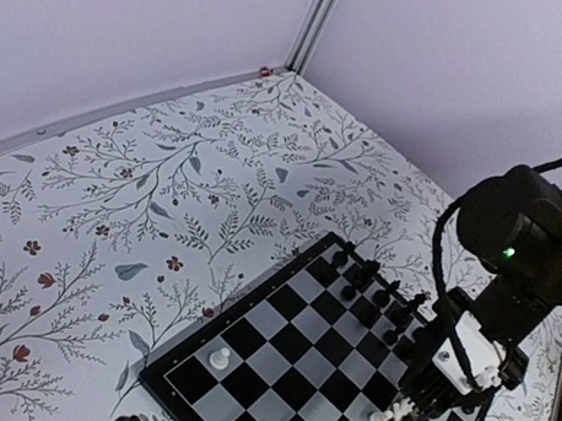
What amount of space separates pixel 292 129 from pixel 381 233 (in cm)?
21.7

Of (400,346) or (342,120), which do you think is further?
(342,120)

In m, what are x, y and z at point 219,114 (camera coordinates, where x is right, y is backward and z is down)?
(-0.091, -0.602, -0.141)

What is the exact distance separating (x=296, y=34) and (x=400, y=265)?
0.521 metres

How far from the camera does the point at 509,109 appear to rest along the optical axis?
633 mm

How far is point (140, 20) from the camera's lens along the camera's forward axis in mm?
491

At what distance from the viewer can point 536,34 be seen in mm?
558

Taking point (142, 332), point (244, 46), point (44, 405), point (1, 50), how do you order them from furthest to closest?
point (244, 46), point (1, 50), point (142, 332), point (44, 405)

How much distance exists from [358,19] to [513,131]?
35.5 centimetres

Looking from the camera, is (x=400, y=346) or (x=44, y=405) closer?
(x=44, y=405)

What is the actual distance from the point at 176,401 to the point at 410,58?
679mm

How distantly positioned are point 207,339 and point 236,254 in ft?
0.380

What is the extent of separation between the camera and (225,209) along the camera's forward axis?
47.7 cm

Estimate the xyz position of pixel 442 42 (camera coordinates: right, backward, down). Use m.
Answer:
(0.285, -0.663, -0.297)

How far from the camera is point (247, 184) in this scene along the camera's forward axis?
1.703 ft

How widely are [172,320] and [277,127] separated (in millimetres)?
374

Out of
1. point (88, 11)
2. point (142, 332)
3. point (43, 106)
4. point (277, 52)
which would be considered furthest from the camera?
point (277, 52)

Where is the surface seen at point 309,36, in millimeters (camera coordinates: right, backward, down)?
(60, -804, -355)

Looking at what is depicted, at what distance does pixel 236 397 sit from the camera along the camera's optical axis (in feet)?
1.029

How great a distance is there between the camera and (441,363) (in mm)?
255

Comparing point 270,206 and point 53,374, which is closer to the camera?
point 53,374

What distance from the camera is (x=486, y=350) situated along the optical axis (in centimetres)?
28.1

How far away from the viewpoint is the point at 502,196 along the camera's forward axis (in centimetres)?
25.5
